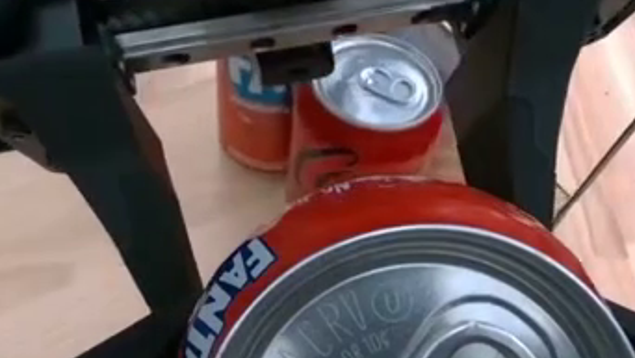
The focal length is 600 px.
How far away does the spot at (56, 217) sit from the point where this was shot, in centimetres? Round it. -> Roughly 34 centimetres from the viewpoint.
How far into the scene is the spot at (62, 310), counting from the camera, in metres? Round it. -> Maybe 0.30 metres.
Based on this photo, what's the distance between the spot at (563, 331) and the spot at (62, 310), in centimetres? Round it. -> I get 29 centimetres.
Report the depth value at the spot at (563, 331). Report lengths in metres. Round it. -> Somewhere near 0.07 metres.
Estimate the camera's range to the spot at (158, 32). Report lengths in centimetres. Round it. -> About 14 centimetres from the camera.
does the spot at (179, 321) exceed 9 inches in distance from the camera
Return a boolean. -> false
